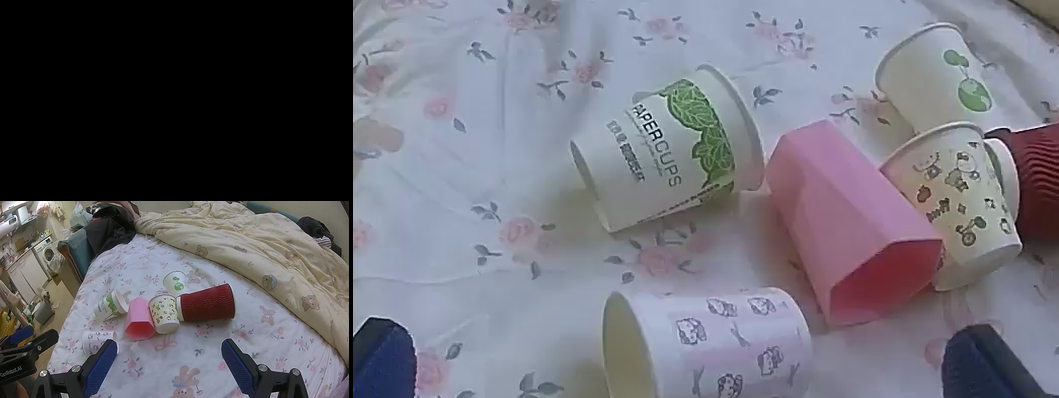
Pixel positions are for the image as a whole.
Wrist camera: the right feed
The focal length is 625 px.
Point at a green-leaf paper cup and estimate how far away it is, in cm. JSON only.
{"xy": [669, 163], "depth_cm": 29.8}
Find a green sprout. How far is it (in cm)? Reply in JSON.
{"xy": [938, 82], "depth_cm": 36.5}
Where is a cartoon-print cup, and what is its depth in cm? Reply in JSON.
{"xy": [958, 203], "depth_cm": 29.1}
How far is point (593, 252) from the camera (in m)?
0.31
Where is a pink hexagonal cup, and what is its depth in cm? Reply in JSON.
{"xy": [851, 223], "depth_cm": 27.8}
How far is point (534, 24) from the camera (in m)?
0.44
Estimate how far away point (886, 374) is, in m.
0.28
